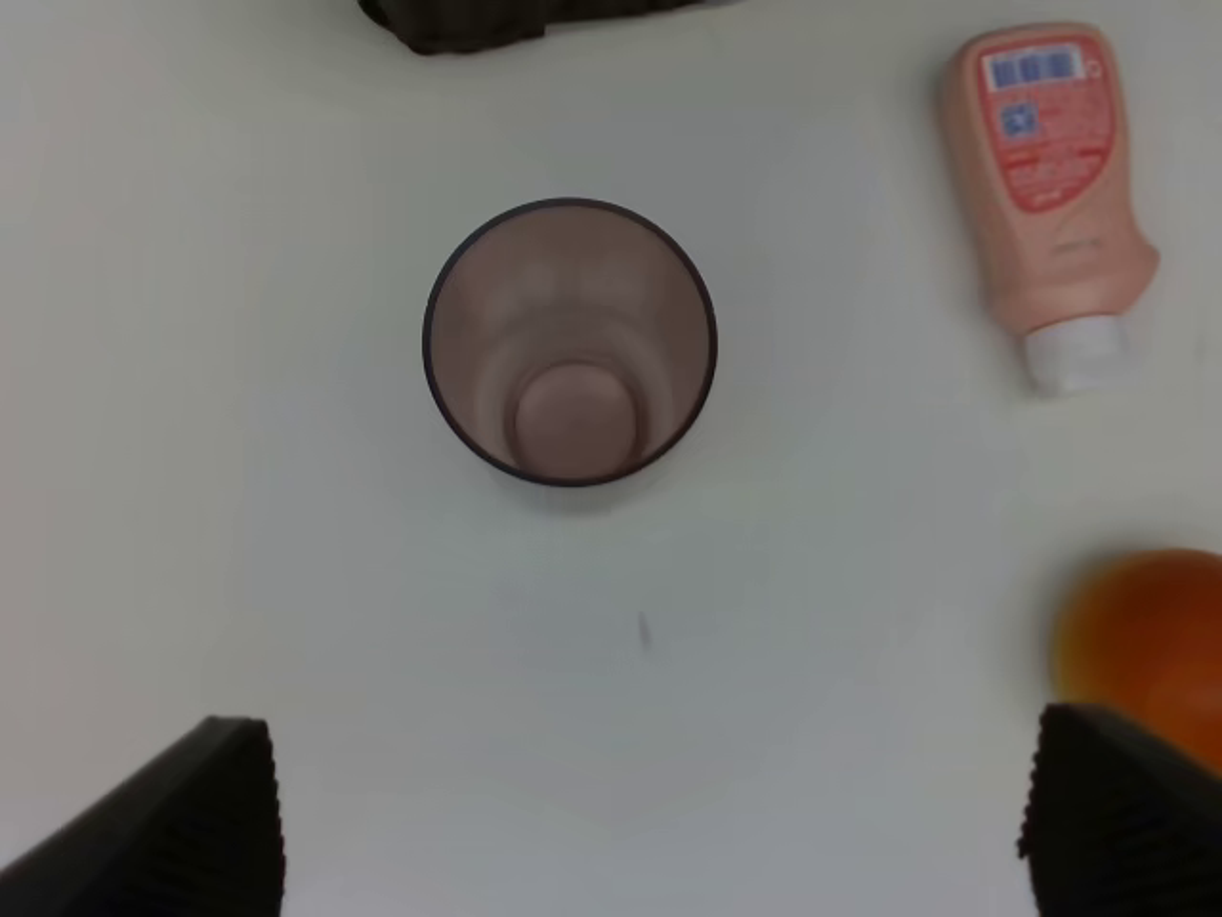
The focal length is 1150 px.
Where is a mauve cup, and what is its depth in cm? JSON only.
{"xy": [569, 325], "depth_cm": 32.5}
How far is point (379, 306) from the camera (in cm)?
36.4
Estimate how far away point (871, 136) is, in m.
0.377
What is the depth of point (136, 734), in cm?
34.1
